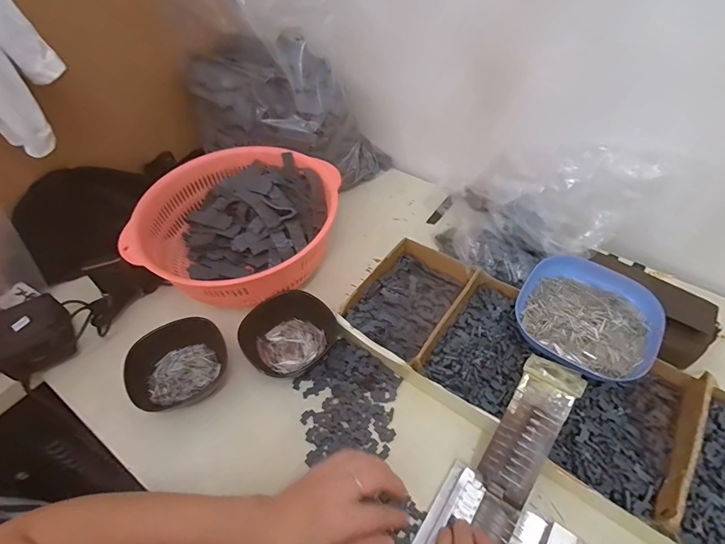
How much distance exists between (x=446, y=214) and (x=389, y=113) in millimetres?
258

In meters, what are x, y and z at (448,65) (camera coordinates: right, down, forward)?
(0.160, -0.387, 0.756)

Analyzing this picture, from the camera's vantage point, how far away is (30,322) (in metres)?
0.49

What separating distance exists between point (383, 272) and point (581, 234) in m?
0.27

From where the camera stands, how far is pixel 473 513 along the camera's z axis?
0.38 m

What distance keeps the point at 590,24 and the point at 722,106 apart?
0.26 meters

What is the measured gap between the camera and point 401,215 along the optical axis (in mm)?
668

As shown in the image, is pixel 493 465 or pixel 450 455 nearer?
pixel 493 465

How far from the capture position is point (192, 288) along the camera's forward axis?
45.9 cm

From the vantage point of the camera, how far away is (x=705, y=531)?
349 millimetres

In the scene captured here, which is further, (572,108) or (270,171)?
(572,108)

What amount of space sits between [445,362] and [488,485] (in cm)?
12.7

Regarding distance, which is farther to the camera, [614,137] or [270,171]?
[614,137]

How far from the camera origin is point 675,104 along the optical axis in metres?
0.72

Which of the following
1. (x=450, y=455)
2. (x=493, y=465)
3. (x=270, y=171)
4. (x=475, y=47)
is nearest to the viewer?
(x=493, y=465)

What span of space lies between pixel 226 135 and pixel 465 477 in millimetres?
549

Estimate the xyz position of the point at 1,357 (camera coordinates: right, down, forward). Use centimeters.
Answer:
(-41.0, 9.7, 46.1)

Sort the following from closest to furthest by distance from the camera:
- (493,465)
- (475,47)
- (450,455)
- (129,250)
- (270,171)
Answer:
(493,465) < (450,455) < (129,250) < (270,171) < (475,47)

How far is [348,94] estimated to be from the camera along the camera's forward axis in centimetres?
71.8

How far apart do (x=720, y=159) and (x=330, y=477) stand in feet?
2.61

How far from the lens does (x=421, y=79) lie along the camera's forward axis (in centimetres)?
76.0

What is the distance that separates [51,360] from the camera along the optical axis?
1.614 ft

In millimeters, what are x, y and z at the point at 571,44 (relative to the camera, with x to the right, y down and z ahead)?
(389, -422, 752)
